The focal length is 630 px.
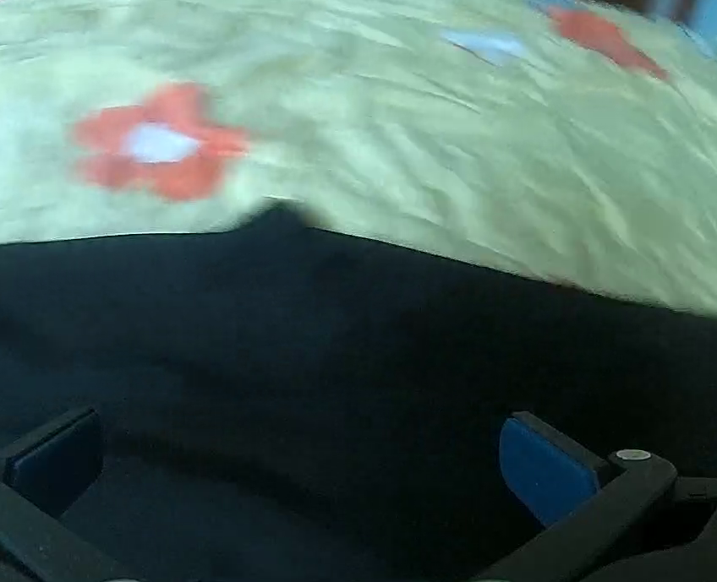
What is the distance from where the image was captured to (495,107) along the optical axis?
389mm

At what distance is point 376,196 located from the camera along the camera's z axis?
30.4 centimetres

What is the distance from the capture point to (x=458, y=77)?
41.4cm

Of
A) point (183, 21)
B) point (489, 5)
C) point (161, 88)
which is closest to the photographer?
point (161, 88)

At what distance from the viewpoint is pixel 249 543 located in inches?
6.45

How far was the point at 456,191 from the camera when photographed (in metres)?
0.317

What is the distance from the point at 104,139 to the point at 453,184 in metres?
0.183

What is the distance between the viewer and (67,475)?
111mm

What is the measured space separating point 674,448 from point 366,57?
1.044 ft

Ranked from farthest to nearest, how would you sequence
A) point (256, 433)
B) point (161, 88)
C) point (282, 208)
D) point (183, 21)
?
point (183, 21), point (161, 88), point (282, 208), point (256, 433)

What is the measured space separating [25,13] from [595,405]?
475mm

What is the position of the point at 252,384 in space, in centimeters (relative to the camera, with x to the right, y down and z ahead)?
(-3.2, 2.9, 19.1)

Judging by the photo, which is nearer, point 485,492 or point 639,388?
point 485,492

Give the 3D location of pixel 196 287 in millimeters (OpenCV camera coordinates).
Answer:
(-56, -1, 216)

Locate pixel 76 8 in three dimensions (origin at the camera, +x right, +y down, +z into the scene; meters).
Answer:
(-0.217, -0.220, 0.425)

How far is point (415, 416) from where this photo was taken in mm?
194

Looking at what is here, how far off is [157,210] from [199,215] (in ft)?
0.064

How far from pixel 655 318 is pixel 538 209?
0.091m

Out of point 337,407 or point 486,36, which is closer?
point 337,407

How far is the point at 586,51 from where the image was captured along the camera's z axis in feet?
1.643

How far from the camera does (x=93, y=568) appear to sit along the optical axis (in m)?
0.065

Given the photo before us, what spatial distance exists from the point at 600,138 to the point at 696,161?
79 mm
